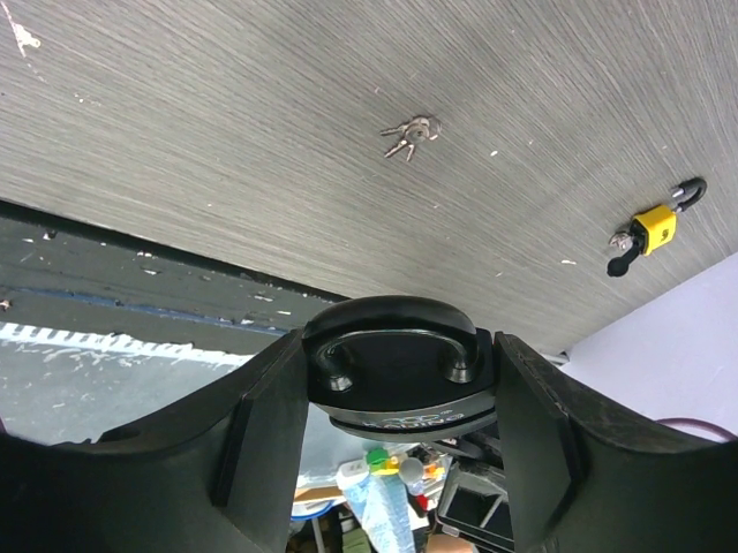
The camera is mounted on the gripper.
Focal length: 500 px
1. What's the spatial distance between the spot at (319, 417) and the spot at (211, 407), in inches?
25.9 in.
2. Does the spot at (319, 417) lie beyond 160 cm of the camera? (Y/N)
N.
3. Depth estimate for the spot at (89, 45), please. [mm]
234 mm.
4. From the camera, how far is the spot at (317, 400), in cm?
14.5 cm.
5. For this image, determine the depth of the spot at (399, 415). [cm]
14.2 cm.
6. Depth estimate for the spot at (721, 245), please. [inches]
25.0 in.
